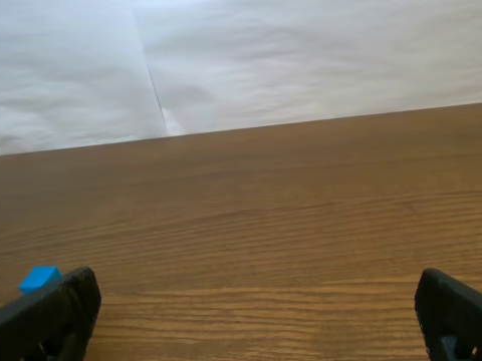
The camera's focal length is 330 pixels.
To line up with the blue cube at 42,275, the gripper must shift left.
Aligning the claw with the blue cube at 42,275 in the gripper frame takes 22.2 cm left and 16.6 cm down.
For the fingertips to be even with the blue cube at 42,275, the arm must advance 17.2 cm.
